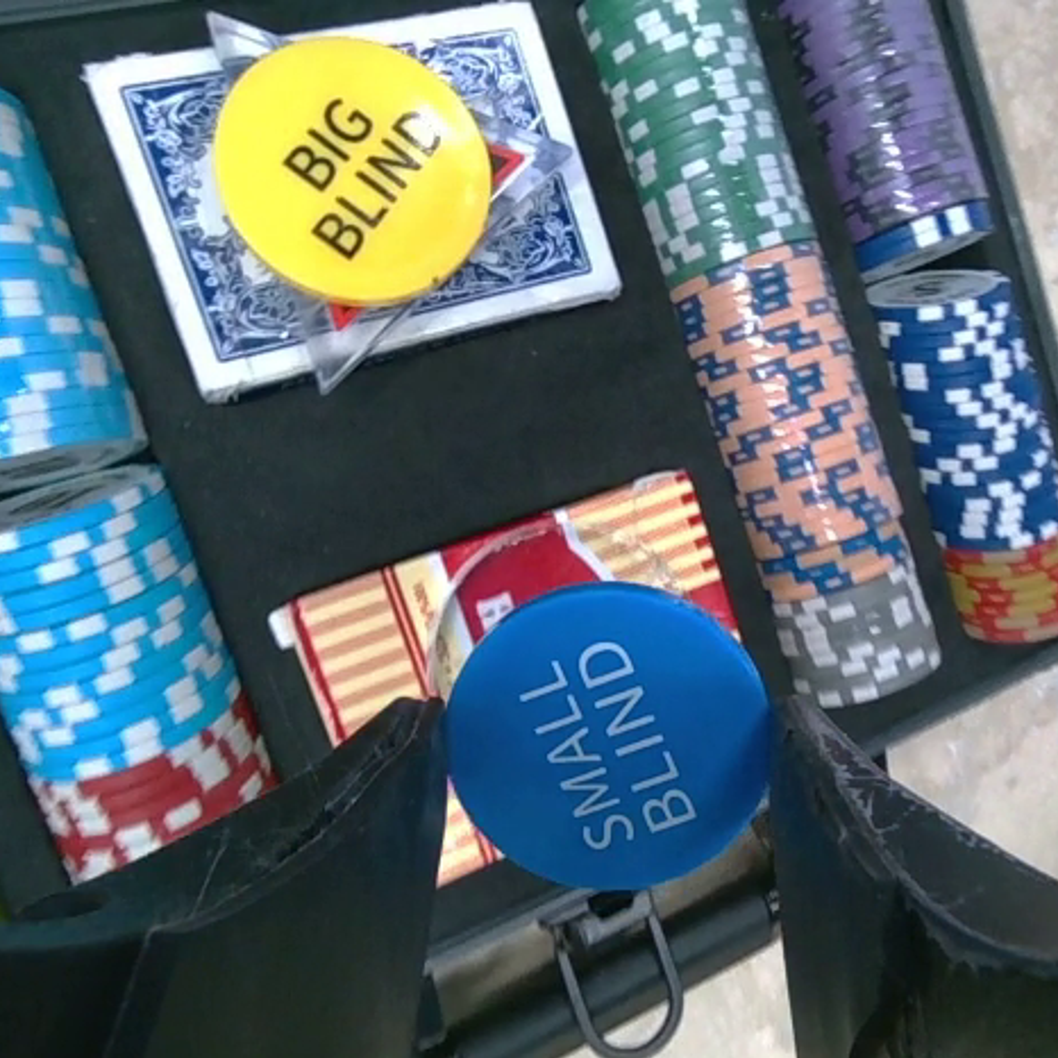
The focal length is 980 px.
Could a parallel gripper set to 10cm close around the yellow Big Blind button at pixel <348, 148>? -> Yes
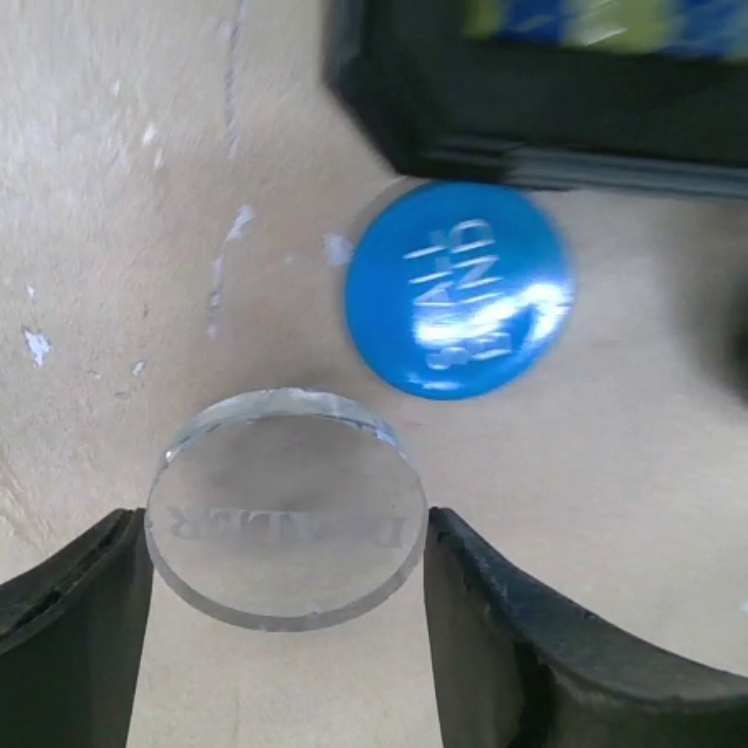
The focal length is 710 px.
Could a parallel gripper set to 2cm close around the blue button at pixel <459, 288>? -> No
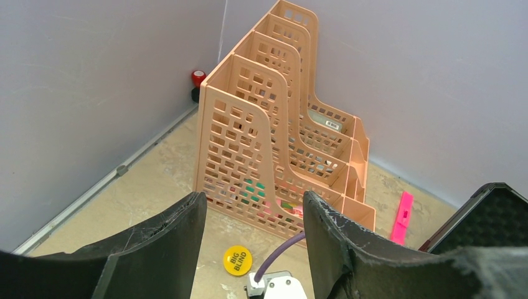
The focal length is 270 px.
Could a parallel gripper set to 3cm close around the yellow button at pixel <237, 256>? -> No
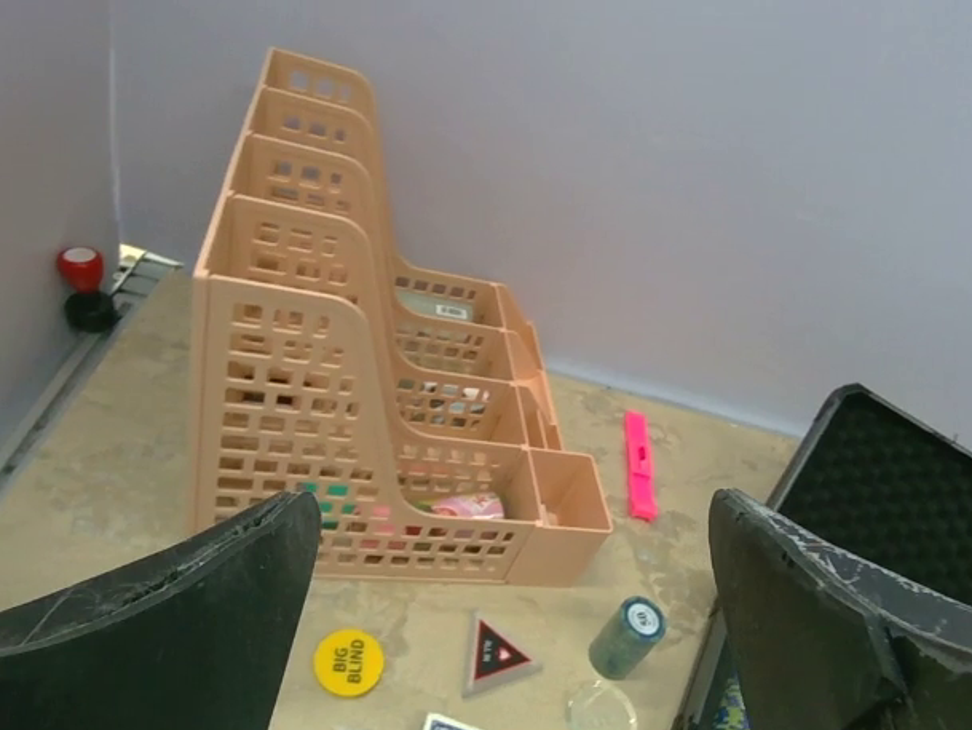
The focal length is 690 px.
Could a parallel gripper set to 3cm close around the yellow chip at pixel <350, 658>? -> No
